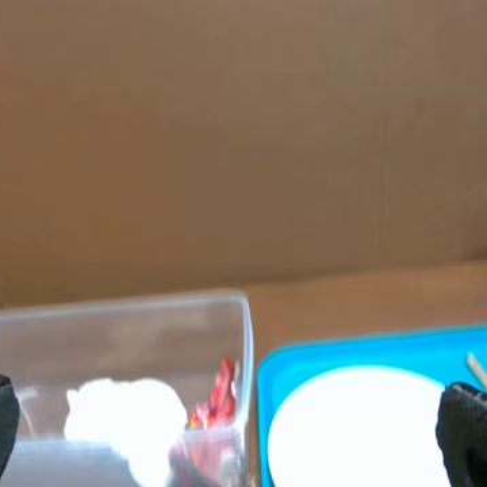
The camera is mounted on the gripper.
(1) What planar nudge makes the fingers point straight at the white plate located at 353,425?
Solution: 4.5 in right / 10.1 in down
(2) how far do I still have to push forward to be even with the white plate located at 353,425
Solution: 8.7 in
